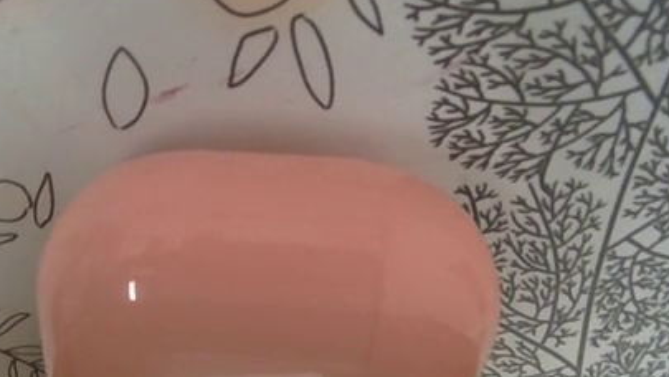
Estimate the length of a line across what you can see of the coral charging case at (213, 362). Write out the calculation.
Actual size ≈ 4.3 cm
Opposite edges: (47, 355), (476, 373)
Apparent size = √((476 - 47)² + (373 - 355)²) = 429 px
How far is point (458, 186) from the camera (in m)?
0.072
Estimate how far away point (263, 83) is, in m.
0.063
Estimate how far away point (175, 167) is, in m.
0.061
